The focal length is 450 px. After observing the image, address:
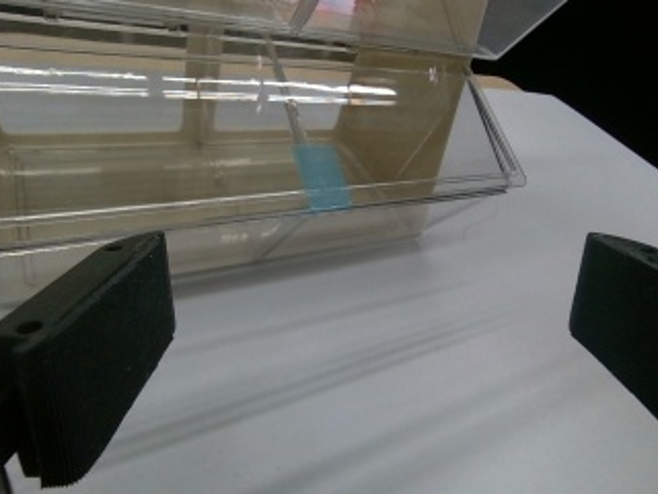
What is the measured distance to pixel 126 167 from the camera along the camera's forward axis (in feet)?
0.96

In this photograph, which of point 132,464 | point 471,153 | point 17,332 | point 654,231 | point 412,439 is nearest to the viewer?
point 17,332

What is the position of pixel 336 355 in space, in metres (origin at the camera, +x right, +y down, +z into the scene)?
(0.004, 0.058, 0.238)

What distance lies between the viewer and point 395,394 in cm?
23.0

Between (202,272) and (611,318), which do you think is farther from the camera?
(202,272)

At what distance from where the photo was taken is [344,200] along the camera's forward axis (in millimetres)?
188

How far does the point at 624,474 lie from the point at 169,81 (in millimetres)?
348

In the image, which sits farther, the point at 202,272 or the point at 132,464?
the point at 202,272

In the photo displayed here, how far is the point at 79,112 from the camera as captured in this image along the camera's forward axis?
0.28 metres

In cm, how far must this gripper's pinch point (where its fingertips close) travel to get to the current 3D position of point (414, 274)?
19.2

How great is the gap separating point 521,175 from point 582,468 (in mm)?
160

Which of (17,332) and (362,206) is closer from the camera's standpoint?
(17,332)

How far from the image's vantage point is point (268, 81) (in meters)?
0.21

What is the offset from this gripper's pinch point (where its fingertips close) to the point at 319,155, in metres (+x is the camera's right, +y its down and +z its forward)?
(-0.017, -0.047, 0.079)

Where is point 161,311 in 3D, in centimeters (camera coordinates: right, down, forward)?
(-3.3, 1.3, 8.9)

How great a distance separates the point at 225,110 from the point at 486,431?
261mm

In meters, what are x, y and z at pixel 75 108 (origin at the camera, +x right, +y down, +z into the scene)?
(-0.155, -0.085, 0.277)

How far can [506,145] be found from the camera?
25.9 centimetres

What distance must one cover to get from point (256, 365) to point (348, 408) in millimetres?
50

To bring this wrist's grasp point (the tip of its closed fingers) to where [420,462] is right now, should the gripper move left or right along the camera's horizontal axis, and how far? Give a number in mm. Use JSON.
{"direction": "right", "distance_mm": 30}

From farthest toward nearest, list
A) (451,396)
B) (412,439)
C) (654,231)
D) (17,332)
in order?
(654,231) → (451,396) → (412,439) → (17,332)

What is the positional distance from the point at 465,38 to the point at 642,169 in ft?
1.54

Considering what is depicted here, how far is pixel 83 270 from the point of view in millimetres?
77

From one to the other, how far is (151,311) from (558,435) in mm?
238

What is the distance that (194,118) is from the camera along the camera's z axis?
31.1cm

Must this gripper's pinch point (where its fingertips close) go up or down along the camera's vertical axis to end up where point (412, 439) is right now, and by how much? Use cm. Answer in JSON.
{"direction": "down", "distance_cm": 8.6}

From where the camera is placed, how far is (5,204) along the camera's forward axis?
0.813 feet
